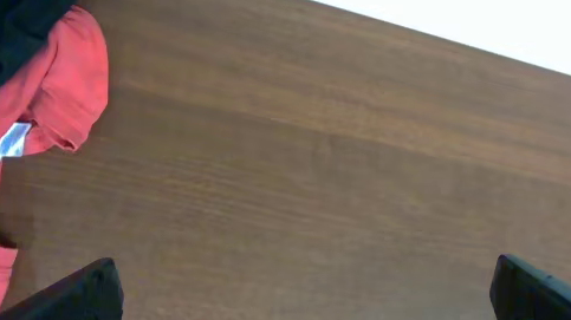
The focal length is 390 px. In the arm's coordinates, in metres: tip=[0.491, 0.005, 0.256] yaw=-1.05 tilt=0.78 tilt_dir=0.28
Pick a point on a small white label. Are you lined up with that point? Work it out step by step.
Small white label: pixel (10, 145)
Spot straight below the gripper: (242, 262)
Offset right in the image: about -0.196 m
Offset up in the image: about 0.092 m
Image right, in the arm's axes = (cos(yaw), sin(yaw)) = (cos(-1.05), sin(-1.05)) = (0.498, -0.867)
Image up, in the arm's axes = (-sin(yaw), cos(yaw)) = (0.867, 0.498)
Move = offset right * image right + offset up * image up = -0.196 * (0.498, -0.867) + 0.092 * (0.867, 0.498) = (-0.018, 0.216) m
Goal = tip + move = (0.491, 0.005) + (-0.018, 0.216) = (0.473, 0.221) m
Distance to move = sqrt((-0.018)^2 + 0.216^2) = 0.217 m
Lined up (within 0.02 m)? 0.217 >= 0.02, so no
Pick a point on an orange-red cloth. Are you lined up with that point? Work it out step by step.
Orange-red cloth: pixel (52, 96)
Spot straight below the gripper: (242, 262)
Offset right in the image: about -0.163 m
Offset up in the image: about 0.129 m
Image right, in the arm's axes = (cos(yaw), sin(yaw)) = (cos(-1.05), sin(-1.05)) = (0.498, -0.867)
Image up, in the arm's axes = (-sin(yaw), cos(yaw)) = (0.867, 0.498)
Move = offset right * image right + offset up * image up = -0.163 * (0.498, -0.867) + 0.129 * (0.867, 0.498) = (0.031, 0.206) m
Goal = tip + move = (0.491, 0.005) + (0.031, 0.206) = (0.522, 0.211) m
Distance to move = sqrt(0.031^2 + 0.206^2) = 0.208 m
Lined up (within 0.02 m)? 0.208 >= 0.02, so no
